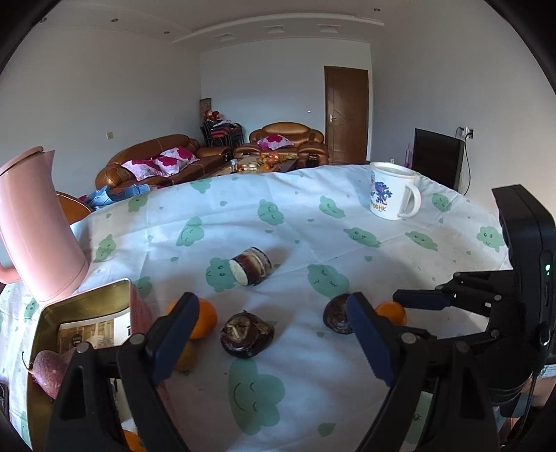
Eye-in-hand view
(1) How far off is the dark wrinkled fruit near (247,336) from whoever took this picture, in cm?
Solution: 15.8 centimeters.
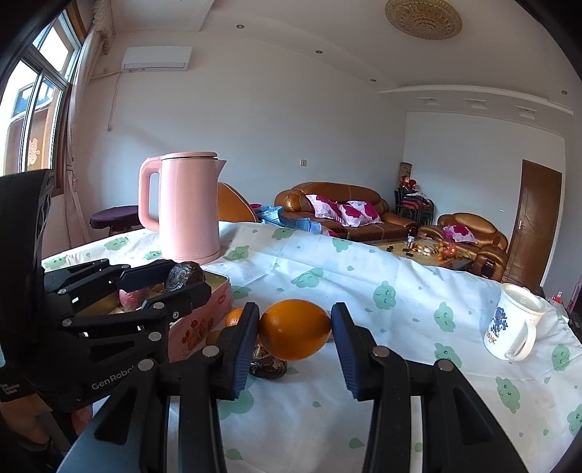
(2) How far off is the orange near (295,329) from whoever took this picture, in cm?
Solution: 10.7 centimeters.
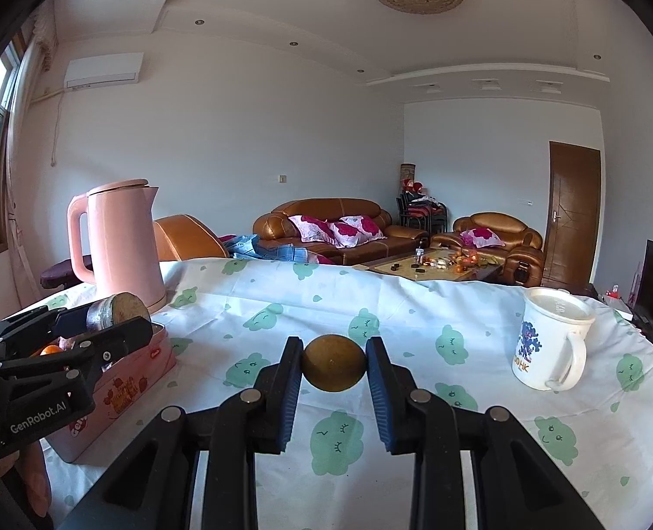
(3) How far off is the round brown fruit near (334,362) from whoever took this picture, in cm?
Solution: 10.4 centimeters.
